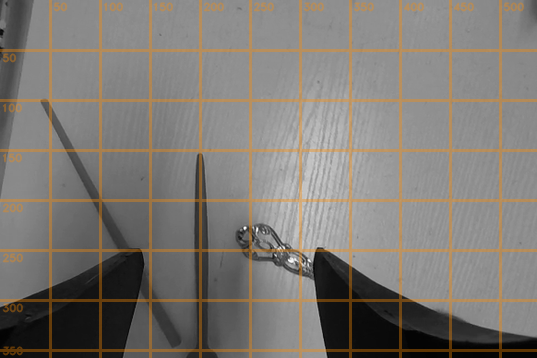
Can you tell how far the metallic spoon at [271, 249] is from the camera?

Approximately 251 millimeters

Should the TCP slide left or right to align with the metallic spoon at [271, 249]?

Right

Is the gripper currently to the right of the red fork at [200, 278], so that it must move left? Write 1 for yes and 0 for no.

1

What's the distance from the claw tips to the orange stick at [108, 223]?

Approximately 129 millimeters

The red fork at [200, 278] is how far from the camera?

Approximately 249 millimeters

